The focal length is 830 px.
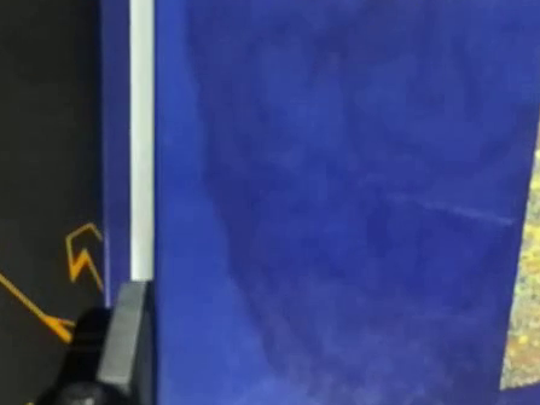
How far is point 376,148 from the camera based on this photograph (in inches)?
5.66

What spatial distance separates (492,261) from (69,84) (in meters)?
0.088

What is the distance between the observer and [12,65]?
0.495 feet

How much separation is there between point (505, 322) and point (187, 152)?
78 mm

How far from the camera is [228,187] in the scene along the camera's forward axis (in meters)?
0.135

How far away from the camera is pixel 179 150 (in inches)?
5.10

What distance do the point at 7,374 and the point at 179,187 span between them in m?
0.067

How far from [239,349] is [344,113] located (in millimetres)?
45

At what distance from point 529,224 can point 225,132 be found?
6.7cm

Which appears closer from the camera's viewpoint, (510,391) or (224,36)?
(224,36)

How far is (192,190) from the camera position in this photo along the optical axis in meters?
0.132

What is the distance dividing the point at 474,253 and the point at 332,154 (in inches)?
1.51

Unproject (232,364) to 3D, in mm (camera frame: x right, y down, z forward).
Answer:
(-7, 29, 145)

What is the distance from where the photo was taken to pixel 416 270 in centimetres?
15.5

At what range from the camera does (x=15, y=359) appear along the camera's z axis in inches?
6.62

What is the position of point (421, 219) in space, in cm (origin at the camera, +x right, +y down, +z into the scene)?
(2.7, 0.3, 15.2)

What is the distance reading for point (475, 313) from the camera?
164mm

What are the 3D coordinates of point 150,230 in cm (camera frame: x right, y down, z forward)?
(-2.0, 0.5, 13.3)

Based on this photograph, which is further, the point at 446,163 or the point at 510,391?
the point at 510,391

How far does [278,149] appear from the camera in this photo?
0.447 feet

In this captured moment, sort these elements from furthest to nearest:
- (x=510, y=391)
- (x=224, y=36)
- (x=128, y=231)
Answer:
(x=510, y=391)
(x=128, y=231)
(x=224, y=36)

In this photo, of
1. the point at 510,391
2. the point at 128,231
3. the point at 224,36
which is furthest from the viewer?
the point at 510,391
